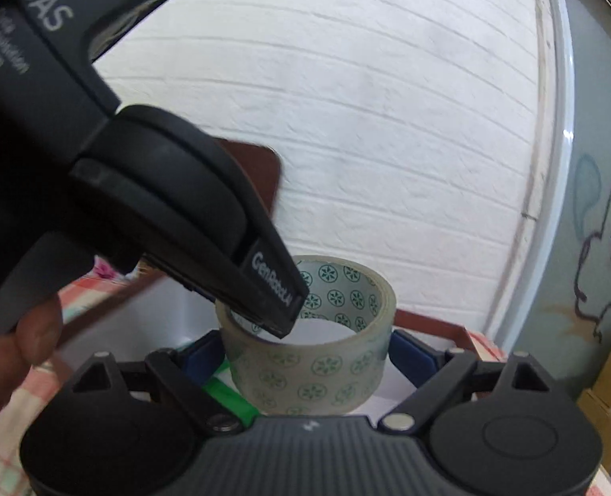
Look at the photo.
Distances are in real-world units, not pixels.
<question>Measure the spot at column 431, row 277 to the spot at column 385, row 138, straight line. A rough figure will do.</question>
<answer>About 25cm</answer>
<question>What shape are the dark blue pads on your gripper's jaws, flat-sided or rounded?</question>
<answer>The dark blue pads look rounded.</answer>
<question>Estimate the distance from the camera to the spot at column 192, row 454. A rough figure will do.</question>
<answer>About 4cm</answer>
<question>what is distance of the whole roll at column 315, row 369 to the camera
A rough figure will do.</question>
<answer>About 9cm</answer>
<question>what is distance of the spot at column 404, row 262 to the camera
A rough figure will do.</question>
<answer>About 48cm</answer>
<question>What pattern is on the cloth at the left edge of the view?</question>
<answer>a plaid pattern</answer>
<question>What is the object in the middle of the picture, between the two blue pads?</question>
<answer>a roll of tape</answer>
